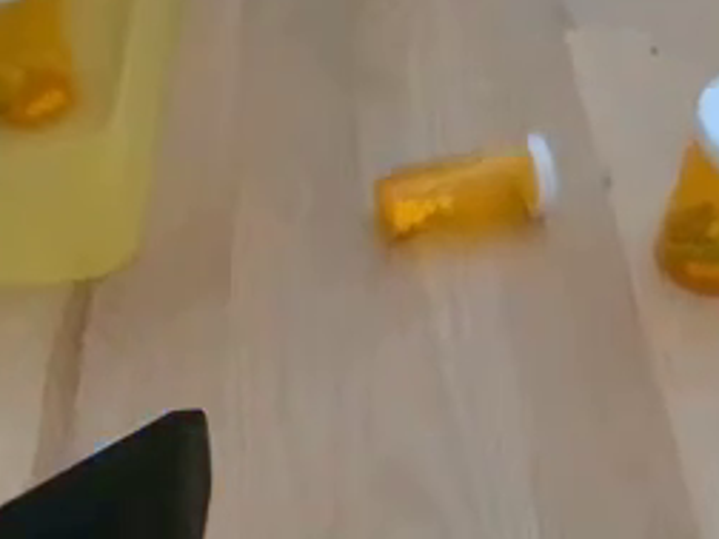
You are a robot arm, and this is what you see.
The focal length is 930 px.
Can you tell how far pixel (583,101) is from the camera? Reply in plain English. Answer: 0.378m, roughly.
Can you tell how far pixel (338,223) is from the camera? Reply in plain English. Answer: 0.337m, roughly.
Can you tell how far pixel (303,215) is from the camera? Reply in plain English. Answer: 0.339m, roughly.
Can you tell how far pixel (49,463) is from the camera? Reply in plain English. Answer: 0.279m, roughly.
